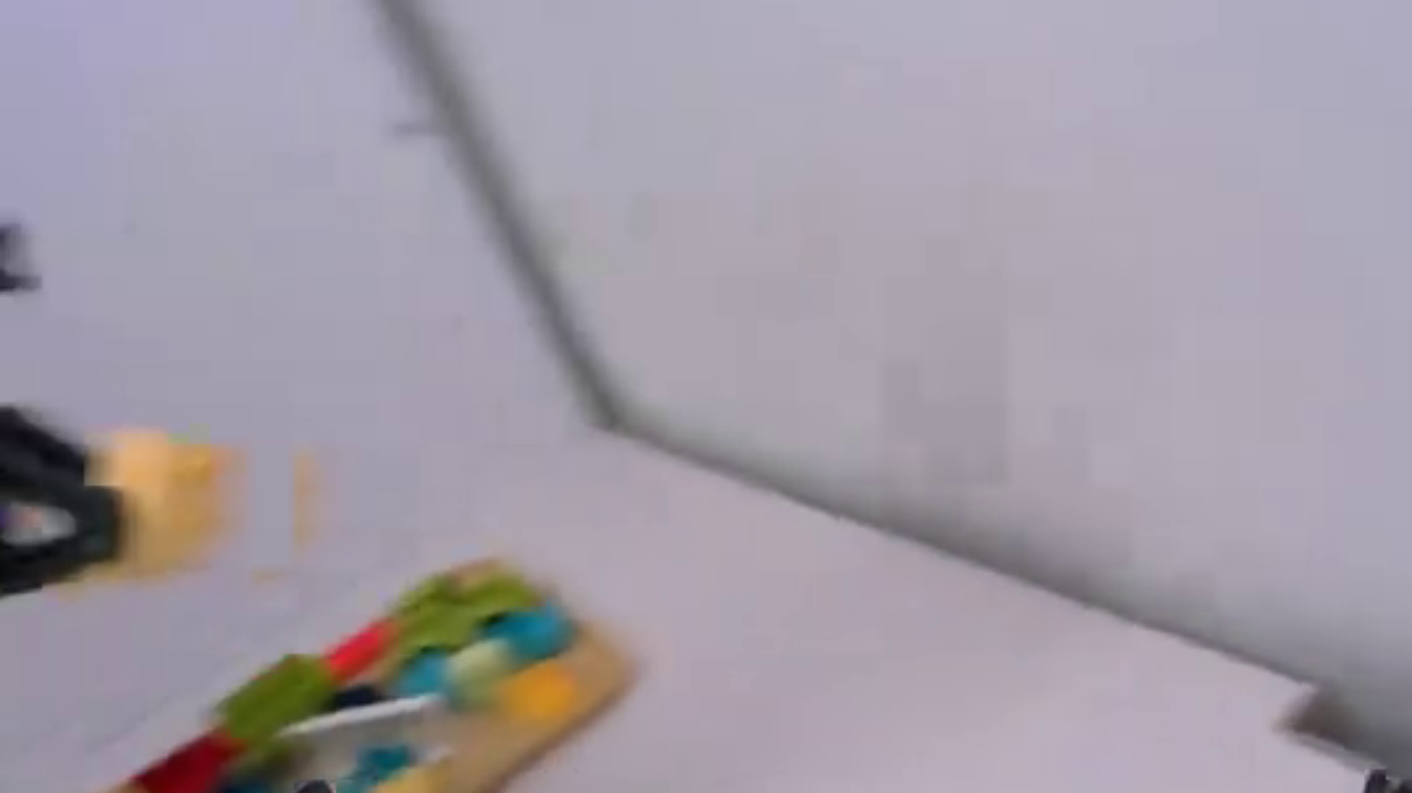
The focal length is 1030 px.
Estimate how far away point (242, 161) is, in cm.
77.3
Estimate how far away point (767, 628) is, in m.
0.603
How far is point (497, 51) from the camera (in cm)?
75.4
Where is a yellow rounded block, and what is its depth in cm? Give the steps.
Location: (539, 694)
Opposite edges: (504, 713), (570, 680)
Apparent span = sqrt((570 - 504)^2 + (713 - 680)^2) = 74 px
True span: about 4.1 cm
Distance = focal length * true span / apparent span = 1030 * 4.1 / 74 = 57.1 cm
